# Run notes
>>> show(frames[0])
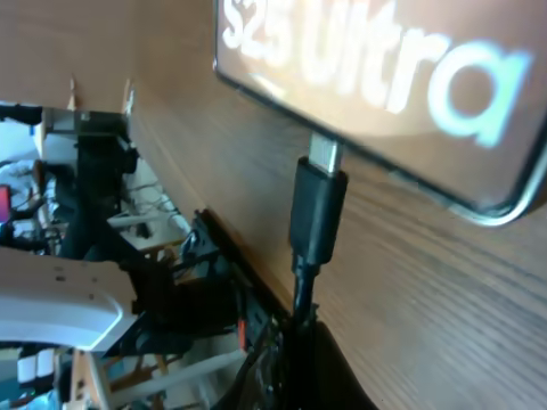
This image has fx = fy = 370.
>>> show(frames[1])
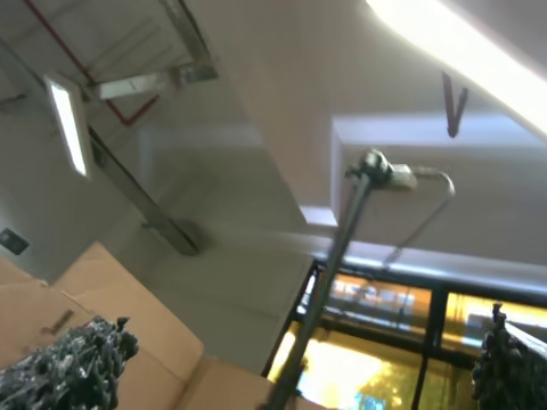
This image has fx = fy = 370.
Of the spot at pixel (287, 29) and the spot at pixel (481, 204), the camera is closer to the spot at pixel (287, 29).
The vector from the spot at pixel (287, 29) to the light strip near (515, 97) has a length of 141.5 cm.
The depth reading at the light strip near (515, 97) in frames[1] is 127.1 cm.
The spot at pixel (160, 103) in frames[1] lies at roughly 382.2 cm from the camera.
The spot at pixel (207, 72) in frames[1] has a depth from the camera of 255.1 cm.
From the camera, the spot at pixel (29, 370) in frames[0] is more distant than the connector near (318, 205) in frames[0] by 190.0 cm.
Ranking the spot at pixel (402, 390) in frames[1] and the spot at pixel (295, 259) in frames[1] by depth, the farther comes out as the spot at pixel (295, 259) in frames[1].
